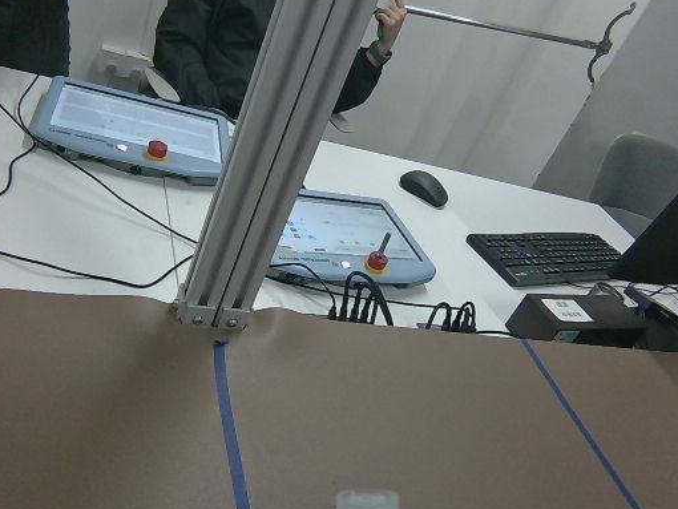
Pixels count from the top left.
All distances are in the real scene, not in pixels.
**Question:** Give an estimate of the distance between point column 79, row 471 and point column 544, row 406. A rough figure will do. Say it as you would aloud.
**Answer:** Nineteen inches.

**Question:** Give an estimate of the distance between point column 672, row 164 and point column 216, row 221. A rough figure will do. Say it as you would aloud.
**Answer:** Seventy-eight inches.

**Question:** Give an estimate of the distance between point column 646, row 278 and point column 464, row 406. A rough figure will do. Say it as you would aloud.
**Answer:** Twenty inches.

**Question:** is point column 79, row 471 closer than 20 inches to the camera
Return a boolean.
**Answer:** True

**Question:** What's the range from the camera to point column 672, row 164? A rough figure will do. Say it as you would aloud.
**Answer:** Eighty-one inches.

